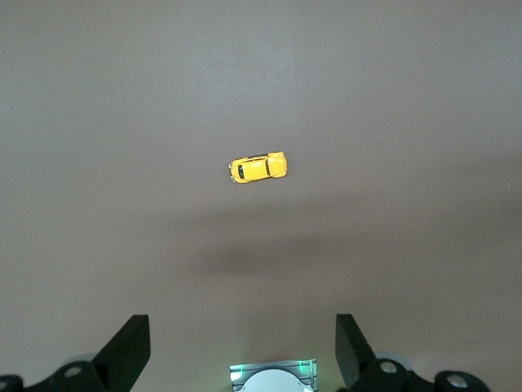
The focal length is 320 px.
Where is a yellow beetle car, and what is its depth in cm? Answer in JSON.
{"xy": [256, 167], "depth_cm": 58.0}
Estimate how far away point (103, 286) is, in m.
0.66
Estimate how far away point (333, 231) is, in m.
0.64
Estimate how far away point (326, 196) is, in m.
0.62
